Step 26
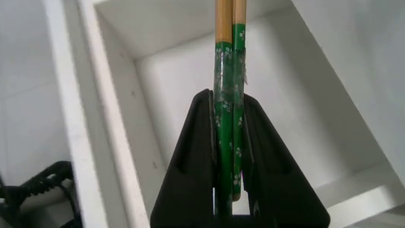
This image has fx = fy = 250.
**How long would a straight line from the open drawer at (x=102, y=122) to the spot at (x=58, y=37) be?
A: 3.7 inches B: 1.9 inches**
A

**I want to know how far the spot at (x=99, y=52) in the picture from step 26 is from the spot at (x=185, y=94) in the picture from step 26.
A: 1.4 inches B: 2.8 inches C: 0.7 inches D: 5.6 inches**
D

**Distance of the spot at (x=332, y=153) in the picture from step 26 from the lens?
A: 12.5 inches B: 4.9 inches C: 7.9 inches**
A

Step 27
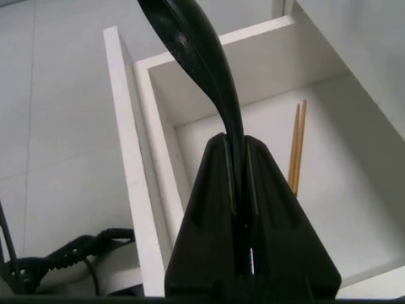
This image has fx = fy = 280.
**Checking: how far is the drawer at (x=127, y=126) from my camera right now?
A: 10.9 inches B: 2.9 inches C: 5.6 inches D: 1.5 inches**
A

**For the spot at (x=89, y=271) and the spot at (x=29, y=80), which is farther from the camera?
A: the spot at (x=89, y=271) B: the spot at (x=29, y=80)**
B

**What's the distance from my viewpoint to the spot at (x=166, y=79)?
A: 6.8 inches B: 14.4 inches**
B

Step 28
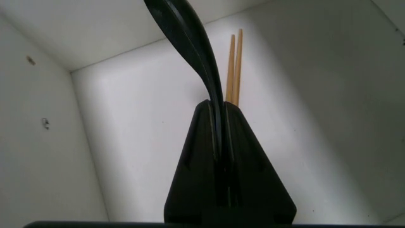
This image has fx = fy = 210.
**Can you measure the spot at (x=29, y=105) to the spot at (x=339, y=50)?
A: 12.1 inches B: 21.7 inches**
A

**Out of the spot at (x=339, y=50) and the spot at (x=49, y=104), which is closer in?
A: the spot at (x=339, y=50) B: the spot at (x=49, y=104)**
B

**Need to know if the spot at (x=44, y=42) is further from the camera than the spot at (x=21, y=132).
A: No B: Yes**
B

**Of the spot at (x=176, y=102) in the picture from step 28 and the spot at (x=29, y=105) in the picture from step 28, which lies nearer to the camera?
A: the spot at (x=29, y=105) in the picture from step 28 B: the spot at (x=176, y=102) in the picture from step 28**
A

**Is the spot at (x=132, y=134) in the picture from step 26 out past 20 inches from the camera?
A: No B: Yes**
A

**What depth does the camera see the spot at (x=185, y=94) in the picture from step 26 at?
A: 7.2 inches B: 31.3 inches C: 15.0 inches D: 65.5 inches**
C

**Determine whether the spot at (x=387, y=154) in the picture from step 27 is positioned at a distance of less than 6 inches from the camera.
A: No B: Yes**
A

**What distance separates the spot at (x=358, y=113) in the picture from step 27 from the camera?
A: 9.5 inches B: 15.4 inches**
B

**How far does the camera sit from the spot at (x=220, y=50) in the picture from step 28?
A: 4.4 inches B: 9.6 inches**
B

